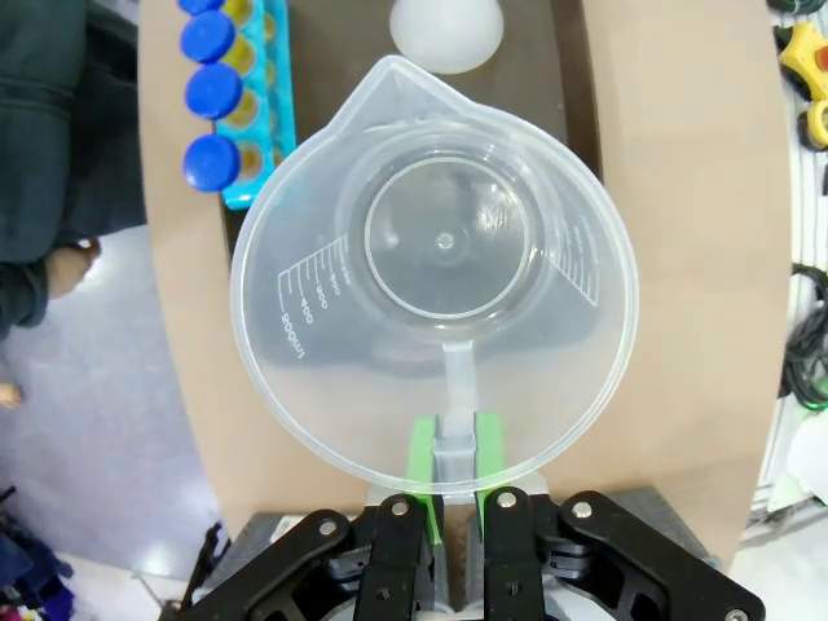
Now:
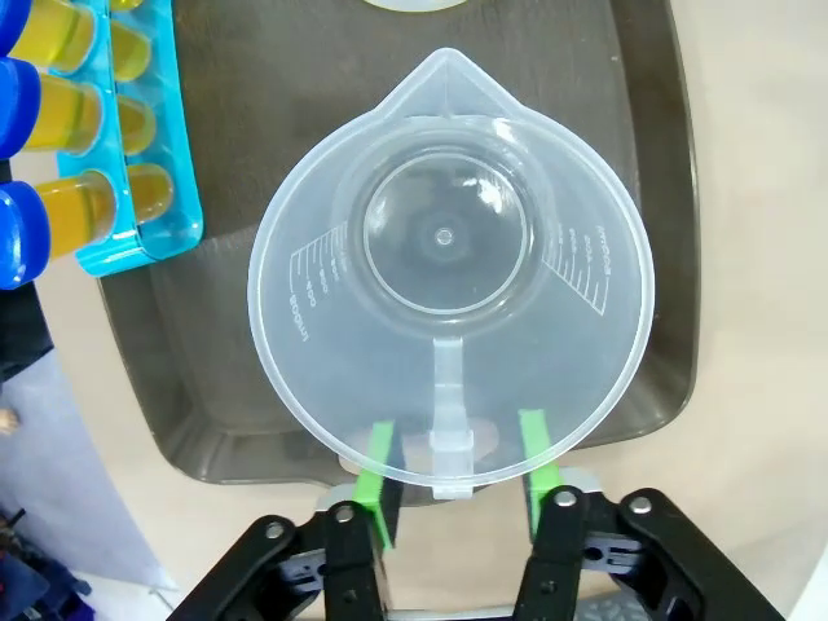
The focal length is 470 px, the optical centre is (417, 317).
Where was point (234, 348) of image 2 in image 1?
hidden
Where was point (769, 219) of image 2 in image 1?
[666, 209]
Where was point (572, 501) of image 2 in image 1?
on the gripper
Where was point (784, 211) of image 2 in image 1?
[679, 204]
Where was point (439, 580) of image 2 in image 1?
hidden
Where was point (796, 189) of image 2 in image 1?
[689, 190]
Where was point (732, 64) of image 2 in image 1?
[642, 107]
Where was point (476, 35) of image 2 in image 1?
[476, 88]
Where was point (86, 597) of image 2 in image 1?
[67, 579]
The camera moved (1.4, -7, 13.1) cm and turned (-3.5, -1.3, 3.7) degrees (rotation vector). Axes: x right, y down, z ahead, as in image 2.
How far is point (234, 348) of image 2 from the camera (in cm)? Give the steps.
Same point in image 1: hidden, so can't triangulate
Estimated depth ≈ 23.6 cm
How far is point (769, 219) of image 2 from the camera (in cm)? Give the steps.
Same point in image 1: (666, 209)
Lens distortion: too large to triangulate
Estimated depth ≈ 20.5 cm
